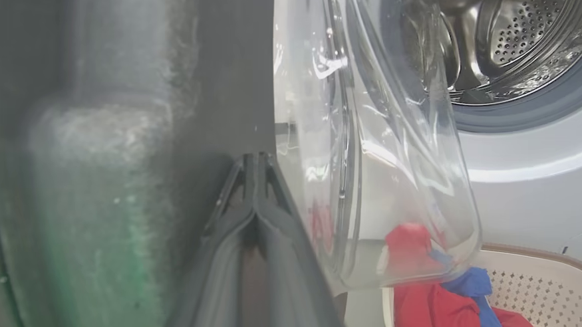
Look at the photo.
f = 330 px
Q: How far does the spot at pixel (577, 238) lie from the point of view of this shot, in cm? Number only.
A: 56.7
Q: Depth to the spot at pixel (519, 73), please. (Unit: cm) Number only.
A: 49.4
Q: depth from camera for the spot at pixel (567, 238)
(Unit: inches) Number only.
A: 22.6
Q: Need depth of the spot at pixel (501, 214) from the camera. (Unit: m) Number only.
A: 0.576
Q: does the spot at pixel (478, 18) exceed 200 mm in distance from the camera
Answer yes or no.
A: Yes
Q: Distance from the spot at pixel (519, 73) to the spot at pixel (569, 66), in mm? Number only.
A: 63
